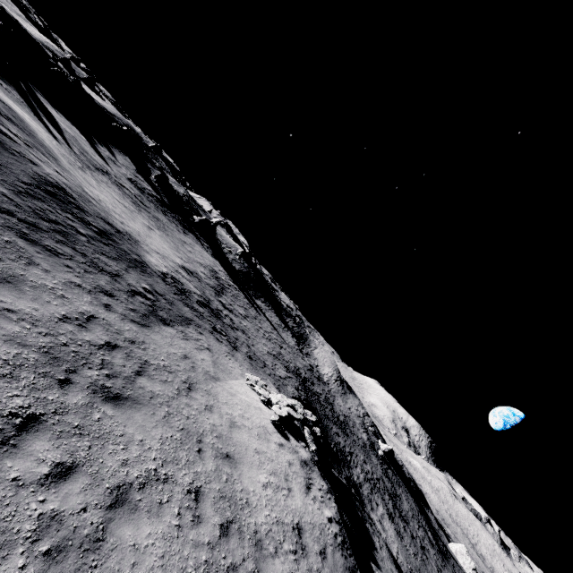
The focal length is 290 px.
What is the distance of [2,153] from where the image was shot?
1073 cm

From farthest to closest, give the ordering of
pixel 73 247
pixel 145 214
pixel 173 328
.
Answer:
1. pixel 145 214
2. pixel 173 328
3. pixel 73 247

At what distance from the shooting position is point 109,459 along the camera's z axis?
588 cm

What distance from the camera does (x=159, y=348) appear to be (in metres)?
10.8

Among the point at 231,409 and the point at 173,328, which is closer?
the point at 231,409

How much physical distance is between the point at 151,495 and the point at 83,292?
656 centimetres

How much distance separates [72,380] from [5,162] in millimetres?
9500

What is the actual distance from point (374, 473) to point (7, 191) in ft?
173

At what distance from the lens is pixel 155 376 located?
9.33 meters

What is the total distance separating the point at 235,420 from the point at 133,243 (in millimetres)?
12210

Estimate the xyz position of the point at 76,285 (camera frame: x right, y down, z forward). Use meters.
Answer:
(-6.81, -0.04, 9.30)

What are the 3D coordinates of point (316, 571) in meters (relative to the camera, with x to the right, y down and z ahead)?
(0.86, 8.16, 8.20)

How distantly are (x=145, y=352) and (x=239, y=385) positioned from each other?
6498mm

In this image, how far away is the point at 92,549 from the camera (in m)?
4.50

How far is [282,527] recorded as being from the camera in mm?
8570

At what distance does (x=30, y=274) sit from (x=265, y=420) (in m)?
10.5

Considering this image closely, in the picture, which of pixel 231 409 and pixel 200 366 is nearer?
pixel 231 409

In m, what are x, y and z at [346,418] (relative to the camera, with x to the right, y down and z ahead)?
(10.92, 24.23, 52.56)

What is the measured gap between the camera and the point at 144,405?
7.95 metres

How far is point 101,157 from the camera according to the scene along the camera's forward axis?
35.0 m

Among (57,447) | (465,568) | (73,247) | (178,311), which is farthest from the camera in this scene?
(465,568)

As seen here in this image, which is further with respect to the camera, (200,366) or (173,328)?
(173,328)

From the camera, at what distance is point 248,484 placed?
8953 mm
